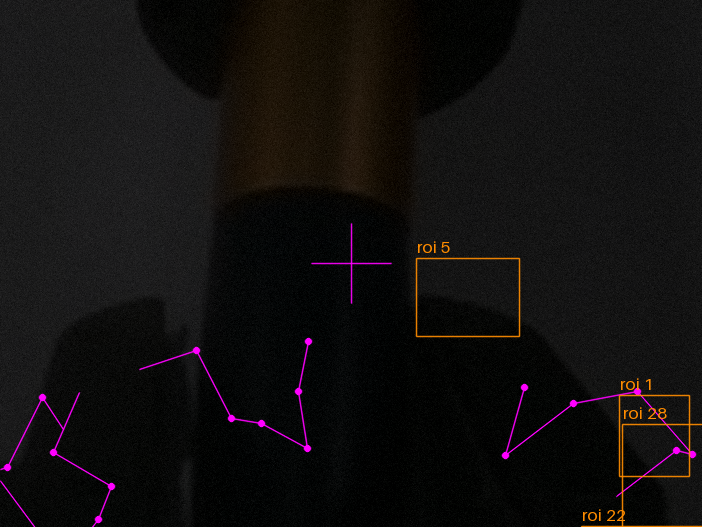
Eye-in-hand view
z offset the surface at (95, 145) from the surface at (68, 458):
0.09m
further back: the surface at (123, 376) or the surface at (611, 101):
the surface at (611, 101)
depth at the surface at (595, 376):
0.17m
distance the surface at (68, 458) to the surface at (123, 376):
0.01m
